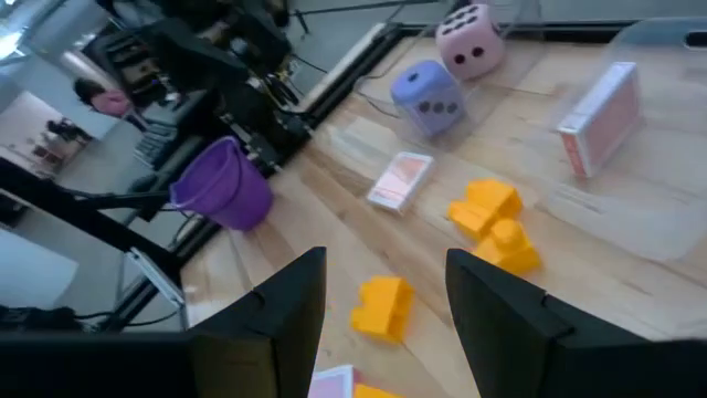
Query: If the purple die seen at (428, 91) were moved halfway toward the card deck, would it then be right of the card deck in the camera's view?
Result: no
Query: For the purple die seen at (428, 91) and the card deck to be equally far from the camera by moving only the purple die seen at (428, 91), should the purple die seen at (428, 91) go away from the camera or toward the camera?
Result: toward the camera
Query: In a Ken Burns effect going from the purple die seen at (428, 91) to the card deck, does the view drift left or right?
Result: right
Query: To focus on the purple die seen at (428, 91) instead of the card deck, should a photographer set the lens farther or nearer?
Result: farther
